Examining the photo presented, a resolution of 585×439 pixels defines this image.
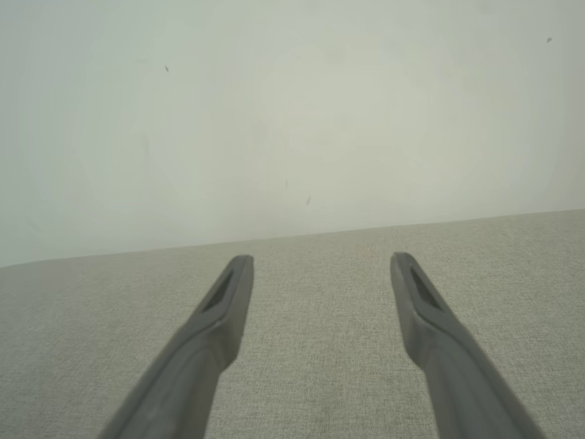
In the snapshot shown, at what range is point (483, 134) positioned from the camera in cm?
52.3

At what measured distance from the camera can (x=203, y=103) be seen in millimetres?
606

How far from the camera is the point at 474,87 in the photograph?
0.506 m

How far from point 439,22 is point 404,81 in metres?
0.087

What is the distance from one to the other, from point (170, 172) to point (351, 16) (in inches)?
15.58

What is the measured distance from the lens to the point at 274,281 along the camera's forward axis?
0.359 meters

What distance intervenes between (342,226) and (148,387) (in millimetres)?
576

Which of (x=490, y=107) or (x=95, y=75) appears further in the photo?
(x=95, y=75)

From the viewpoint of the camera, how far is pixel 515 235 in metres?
0.357

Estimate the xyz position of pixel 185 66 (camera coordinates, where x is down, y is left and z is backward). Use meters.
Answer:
(-0.240, 0.165, -0.592)

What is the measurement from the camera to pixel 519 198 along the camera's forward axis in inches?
21.33

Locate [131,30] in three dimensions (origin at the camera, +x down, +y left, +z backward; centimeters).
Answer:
(-29.1, 24.6, -59.0)

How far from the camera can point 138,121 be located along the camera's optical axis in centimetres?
64.3

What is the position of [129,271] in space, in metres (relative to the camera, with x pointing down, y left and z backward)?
(0.068, 0.206, -0.461)

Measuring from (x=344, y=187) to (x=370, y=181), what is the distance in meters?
0.047

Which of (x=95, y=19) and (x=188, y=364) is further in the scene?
(x=95, y=19)

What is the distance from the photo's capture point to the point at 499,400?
0.055m

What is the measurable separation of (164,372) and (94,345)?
0.303m

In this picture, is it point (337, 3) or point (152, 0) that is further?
point (152, 0)

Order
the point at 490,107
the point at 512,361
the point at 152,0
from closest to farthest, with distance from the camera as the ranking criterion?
the point at 512,361, the point at 490,107, the point at 152,0

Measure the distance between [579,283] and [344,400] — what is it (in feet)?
0.745

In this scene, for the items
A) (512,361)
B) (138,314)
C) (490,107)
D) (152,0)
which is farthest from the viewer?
(152,0)

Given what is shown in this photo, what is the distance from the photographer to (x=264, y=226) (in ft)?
2.178
